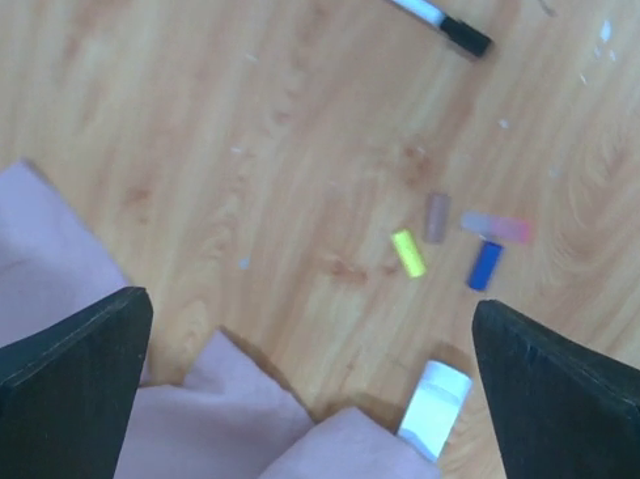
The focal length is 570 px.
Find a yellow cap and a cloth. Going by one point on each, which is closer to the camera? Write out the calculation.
Yellow cap: pixel (403, 240), depth ≈ 36.1 cm
Cloth: pixel (237, 475), depth ≈ 42.4 cm
Comparison: 36.1 < 42.4
Closer: yellow cap
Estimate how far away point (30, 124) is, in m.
0.485
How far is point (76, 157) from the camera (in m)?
0.470
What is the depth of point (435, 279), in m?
0.363
